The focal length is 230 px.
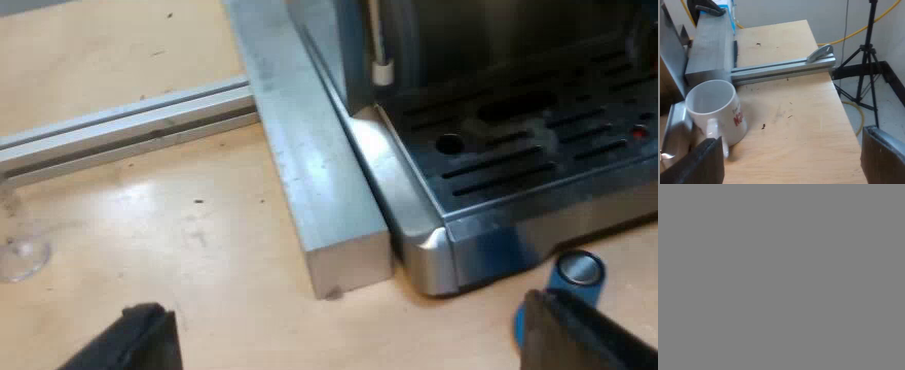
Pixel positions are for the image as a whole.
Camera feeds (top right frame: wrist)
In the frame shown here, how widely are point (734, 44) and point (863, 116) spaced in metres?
0.924

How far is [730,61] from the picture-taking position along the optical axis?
0.544 m

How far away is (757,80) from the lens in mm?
533

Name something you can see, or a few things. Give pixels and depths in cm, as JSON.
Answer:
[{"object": "worktop", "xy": [805, 130], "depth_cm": 43.0}, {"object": "white mug", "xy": [730, 114], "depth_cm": 37.7}, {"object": "black tripod", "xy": [868, 57], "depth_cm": 115.5}, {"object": "aluminium rail", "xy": [782, 69], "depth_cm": 52.1}]

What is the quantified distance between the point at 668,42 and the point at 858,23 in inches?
42.89

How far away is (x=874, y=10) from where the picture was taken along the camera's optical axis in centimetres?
97.6

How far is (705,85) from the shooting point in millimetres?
410

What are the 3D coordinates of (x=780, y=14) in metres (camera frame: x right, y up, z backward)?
(-0.029, 0.410, -1.179)

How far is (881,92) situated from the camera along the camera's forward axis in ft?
4.871

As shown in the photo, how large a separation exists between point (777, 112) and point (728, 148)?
0.120 meters

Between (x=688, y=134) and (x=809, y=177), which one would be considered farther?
(x=688, y=134)

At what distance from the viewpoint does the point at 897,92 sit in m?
1.451

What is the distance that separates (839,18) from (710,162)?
4.154 feet

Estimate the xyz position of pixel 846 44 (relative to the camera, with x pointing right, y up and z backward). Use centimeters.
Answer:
(35.1, 30.0, -136.9)

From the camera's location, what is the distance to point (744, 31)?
0.716 meters

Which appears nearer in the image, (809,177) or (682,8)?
(809,177)

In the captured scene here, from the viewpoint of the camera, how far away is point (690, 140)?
1.396 feet

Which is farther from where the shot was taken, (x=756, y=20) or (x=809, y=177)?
(x=756, y=20)
